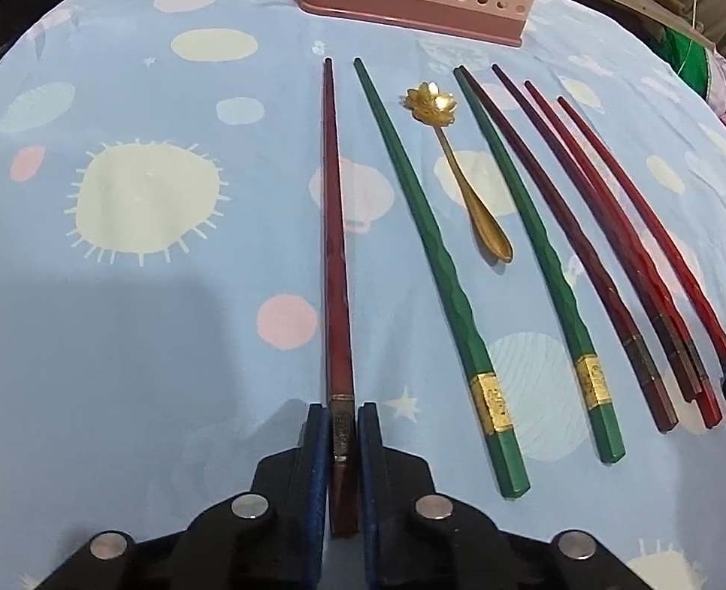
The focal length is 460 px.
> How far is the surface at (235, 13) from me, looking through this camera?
The surface at (235, 13) has a depth from the camera of 27.0 centimeters.
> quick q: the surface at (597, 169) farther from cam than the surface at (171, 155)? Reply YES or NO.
YES
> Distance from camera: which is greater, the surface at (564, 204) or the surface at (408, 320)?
In terms of distance to the camera, between the surface at (564, 204) and the surface at (408, 320) the larger belongs to the surface at (564, 204).
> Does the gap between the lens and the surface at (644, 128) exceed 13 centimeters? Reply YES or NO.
YES
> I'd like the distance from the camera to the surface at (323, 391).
The z-distance from the camera to the surface at (323, 391) is 13.4 centimeters.
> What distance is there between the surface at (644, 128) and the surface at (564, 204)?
Measured in 3D, the distance from the surface at (644, 128) to the surface at (564, 204) is 17.2 centimeters.
